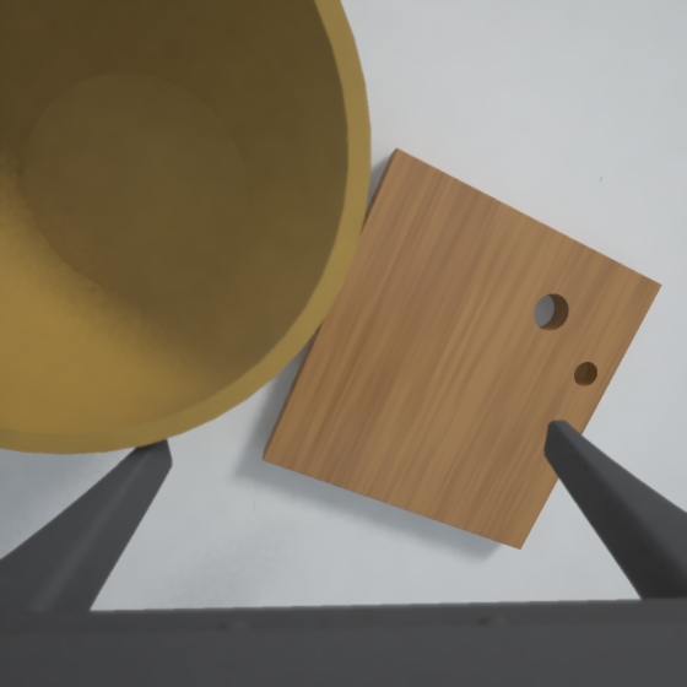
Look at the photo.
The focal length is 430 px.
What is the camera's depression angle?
~77°.
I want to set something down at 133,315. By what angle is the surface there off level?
~49°.
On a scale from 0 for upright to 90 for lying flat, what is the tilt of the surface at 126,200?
~90°.
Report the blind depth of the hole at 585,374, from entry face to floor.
~0.2 inches.
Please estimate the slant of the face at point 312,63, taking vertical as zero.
~15°.
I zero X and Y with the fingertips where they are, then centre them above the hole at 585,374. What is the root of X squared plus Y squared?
~3.8 inches.
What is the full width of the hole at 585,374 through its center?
~0.4 inches.
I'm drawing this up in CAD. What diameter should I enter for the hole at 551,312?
~0.5 inches.
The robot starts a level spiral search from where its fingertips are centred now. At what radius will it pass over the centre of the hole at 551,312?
~3.3 inches.
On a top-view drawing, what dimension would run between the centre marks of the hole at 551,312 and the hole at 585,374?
~1.2 inches.
